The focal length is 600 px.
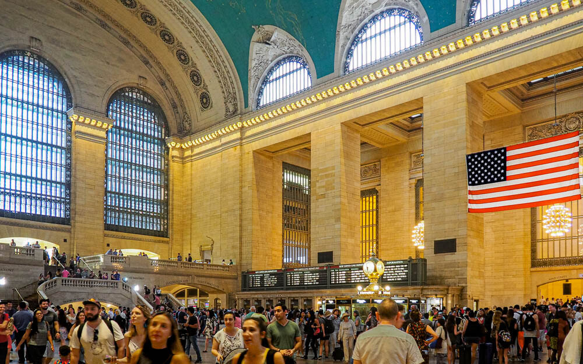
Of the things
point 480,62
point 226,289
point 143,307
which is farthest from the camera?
point 226,289

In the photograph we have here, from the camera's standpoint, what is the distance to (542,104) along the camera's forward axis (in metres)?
27.2

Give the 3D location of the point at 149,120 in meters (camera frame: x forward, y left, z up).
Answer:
(37.56, 8.88, 3.87)

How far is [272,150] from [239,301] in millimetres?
8311

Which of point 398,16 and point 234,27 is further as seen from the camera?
point 234,27

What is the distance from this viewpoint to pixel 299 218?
125ft

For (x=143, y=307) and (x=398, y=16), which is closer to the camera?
(x=143, y=307)

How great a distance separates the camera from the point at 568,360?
5195 millimetres

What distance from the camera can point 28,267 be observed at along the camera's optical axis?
24938 mm

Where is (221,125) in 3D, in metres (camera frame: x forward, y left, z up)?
(34.53, 4.01, 3.25)

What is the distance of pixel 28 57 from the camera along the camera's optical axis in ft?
106

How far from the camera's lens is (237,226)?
3262 cm

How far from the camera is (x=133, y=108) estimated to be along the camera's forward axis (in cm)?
3678

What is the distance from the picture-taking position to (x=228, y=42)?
3331cm

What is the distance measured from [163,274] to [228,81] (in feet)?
38.3

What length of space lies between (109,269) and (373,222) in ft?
51.0

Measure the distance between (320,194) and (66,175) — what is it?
1465 centimetres

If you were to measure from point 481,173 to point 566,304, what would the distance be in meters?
5.07

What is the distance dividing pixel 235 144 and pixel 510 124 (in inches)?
573

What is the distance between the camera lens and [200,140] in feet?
119

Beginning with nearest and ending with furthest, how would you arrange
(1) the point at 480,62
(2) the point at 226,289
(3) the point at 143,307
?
(3) the point at 143,307 < (1) the point at 480,62 < (2) the point at 226,289

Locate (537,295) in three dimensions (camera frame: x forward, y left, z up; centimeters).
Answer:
(2619, -1072, -496)

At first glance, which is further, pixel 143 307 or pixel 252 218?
pixel 252 218
